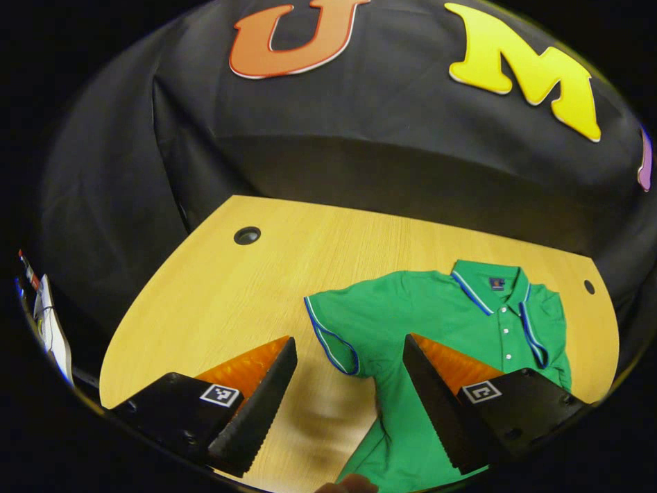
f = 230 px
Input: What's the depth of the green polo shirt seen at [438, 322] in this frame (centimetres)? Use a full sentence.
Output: From the lens, the green polo shirt seen at [438, 322] is about 24.0 centimeters away.
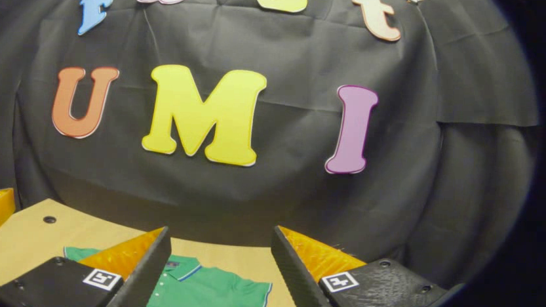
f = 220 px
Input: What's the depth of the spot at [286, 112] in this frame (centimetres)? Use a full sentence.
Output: From the lens, the spot at [286, 112] is about 60.4 centimeters away.
